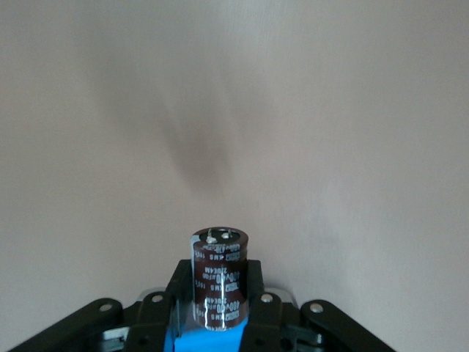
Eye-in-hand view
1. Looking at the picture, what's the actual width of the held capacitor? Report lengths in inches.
1.1
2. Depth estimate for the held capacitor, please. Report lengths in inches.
5.5
